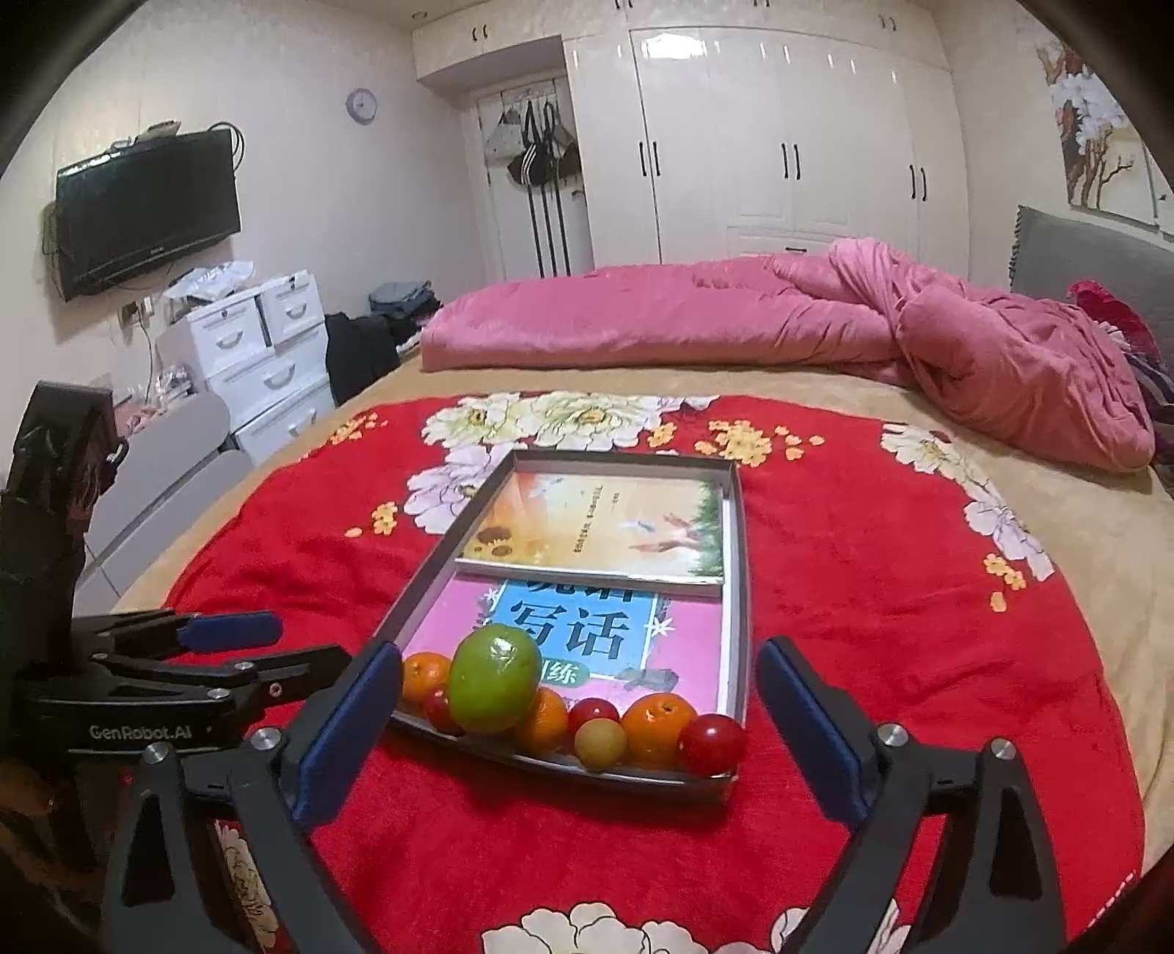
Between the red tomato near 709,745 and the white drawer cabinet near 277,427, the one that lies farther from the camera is the white drawer cabinet.
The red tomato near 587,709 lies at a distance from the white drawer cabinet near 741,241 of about 265.3 centimetres.
